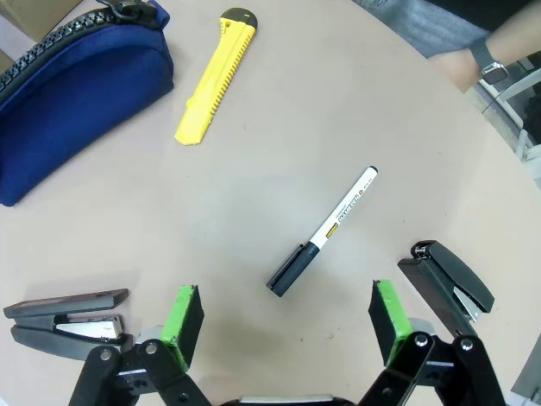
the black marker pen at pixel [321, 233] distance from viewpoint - 25 cm
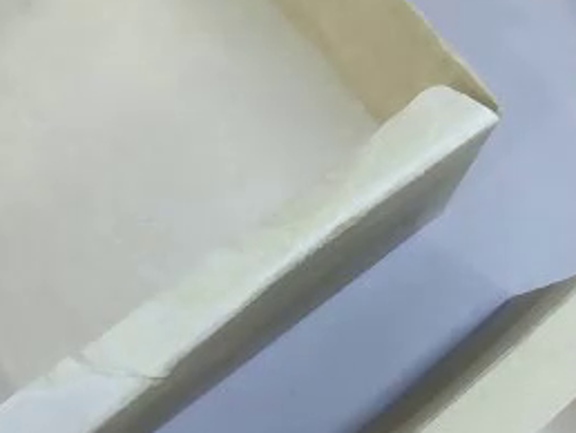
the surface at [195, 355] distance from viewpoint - 16 cm
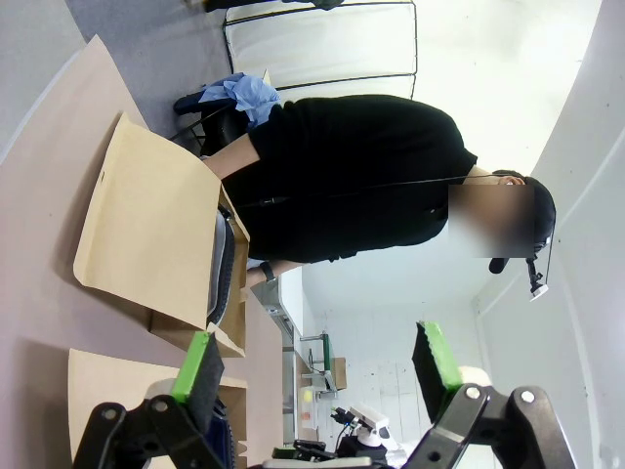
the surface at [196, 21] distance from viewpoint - 220 cm
